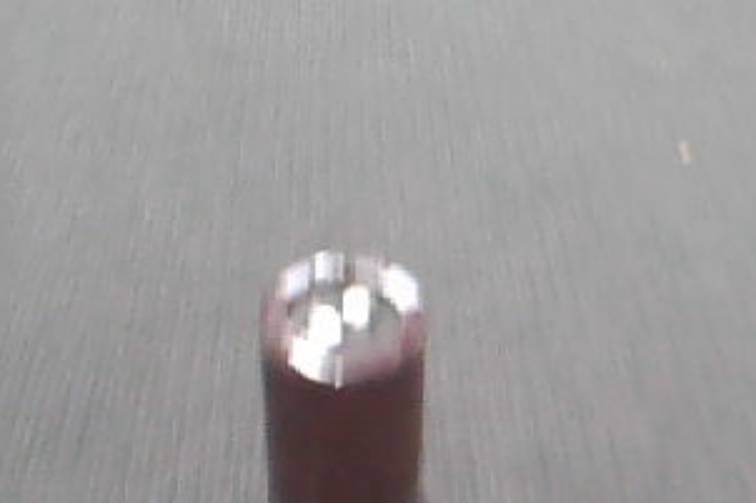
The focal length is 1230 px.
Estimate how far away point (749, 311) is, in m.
0.29
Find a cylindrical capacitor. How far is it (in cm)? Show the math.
Position in the image: (344, 389)
Endpoints: (266, 390), (421, 390)
Size in the image = 421 - 266 = 155 px
Physical size: about 2.8 cm
Depth = focal length * physical size / size in the image = 1230 * 2.8 / 155 = 22.2 cm
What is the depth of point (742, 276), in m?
0.30
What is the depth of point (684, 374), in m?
0.27
